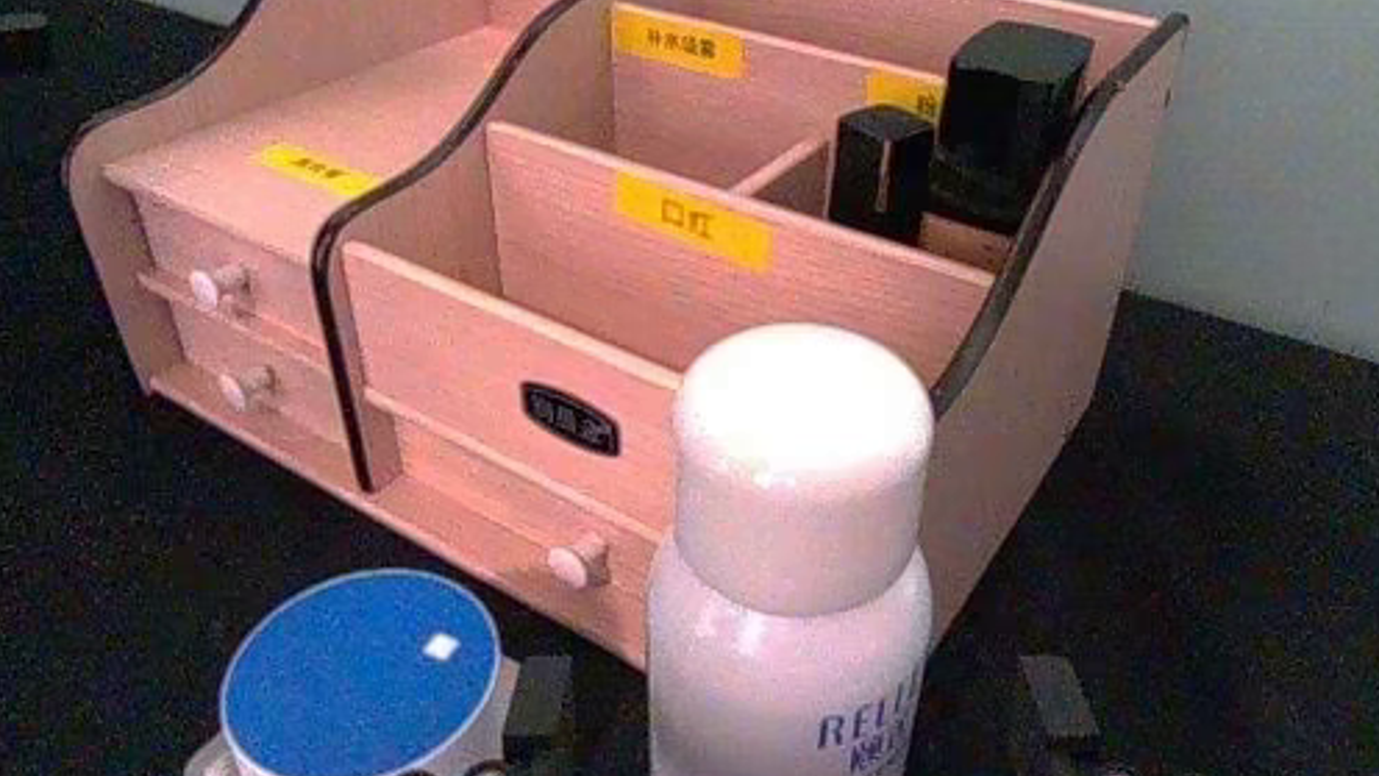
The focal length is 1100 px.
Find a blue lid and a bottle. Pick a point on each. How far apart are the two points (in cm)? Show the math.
Blue lid: pixel (371, 671), depth ~ 21.7 cm
Bottle: pixel (790, 582), depth ~ 14.3 cm
Difference in the image plane ~ 8.7 cm
Depth difference = 21.7 - 14.3 = 7.4 cm
Distance = sqrt(difference in the image plane**2 + depth difference**2) = sqrt(8.7**2 + 7.4**2) = 11.4 cm
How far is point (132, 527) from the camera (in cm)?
32.6
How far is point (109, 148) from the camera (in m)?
0.338
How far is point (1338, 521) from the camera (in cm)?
34.2
